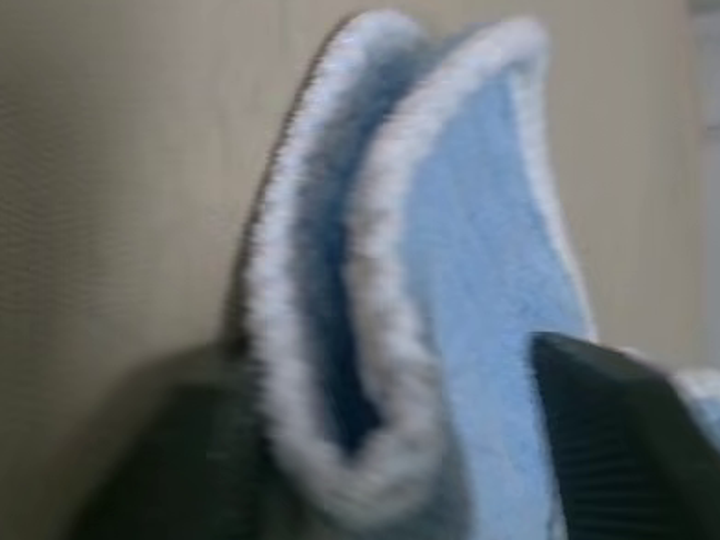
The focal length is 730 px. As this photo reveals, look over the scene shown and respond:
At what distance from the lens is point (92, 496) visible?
7.5 centimetres

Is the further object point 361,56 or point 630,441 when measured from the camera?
point 361,56

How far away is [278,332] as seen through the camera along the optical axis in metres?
0.09

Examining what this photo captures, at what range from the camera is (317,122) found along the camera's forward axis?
0.10 m

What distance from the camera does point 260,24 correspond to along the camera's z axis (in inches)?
3.90

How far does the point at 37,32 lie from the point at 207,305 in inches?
1.41

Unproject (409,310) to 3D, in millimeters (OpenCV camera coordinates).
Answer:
(6, 5, 90)

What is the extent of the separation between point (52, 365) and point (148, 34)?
3.9 cm

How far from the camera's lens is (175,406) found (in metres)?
0.08

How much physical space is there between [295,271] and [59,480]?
0.125ft

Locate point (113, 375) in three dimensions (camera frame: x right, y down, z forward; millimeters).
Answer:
(-28, 12, 81)

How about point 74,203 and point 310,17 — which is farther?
point 310,17

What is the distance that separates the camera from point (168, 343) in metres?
0.09

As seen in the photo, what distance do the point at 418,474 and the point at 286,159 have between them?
1.81 inches

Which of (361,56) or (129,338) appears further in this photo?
(361,56)

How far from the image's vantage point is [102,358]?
0.08 meters

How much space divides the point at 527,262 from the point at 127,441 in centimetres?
10.6

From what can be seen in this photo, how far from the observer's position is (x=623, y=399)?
3.08 inches

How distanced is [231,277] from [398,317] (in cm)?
2.2

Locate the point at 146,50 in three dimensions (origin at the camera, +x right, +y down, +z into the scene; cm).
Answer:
(-2.5, -2.5, 8.3)

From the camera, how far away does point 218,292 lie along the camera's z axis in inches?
3.55
